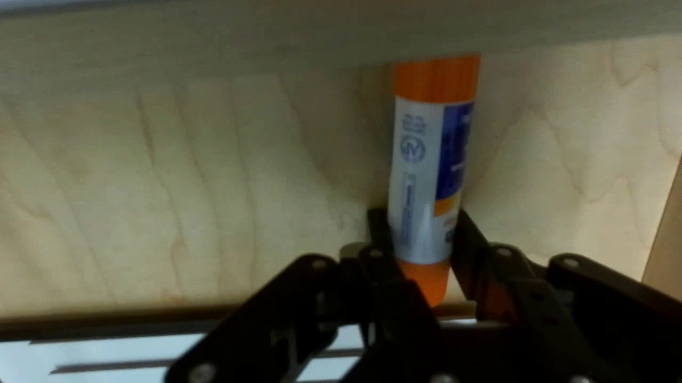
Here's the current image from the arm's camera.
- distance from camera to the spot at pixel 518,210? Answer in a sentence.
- Seen from the camera, the spot at pixel 518,210 lies at a depth of 15.7cm.
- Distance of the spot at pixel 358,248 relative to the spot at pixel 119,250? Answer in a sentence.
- Between the spot at pixel 119,250 and the spot at pixel 358,248, the distance is 10.5cm.
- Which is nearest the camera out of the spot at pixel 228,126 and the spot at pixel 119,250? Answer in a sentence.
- Comparing how far the spot at pixel 228,126 and the spot at pixel 119,250 are from the camera, the nearer is the spot at pixel 228,126.
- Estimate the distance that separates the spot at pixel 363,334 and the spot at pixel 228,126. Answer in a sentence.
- Measured point to point, the spot at pixel 363,334 and the spot at pixel 228,126 are 8.7cm apart.
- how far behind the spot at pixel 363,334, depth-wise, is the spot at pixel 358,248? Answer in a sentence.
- Measured from the camera, the spot at pixel 358,248 sits behind the spot at pixel 363,334 by 3.4cm.
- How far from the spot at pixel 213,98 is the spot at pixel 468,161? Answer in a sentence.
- The segment joining the spot at pixel 468,161 and the spot at pixel 213,98 has a length of 9.7cm.
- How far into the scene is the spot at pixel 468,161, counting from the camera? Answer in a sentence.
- In this image, the depth of the spot at pixel 468,161 is roughly 15.1cm.
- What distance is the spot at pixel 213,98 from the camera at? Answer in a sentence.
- Along the camera's viewing axis, the spot at pixel 213,98 is 13.9cm out.
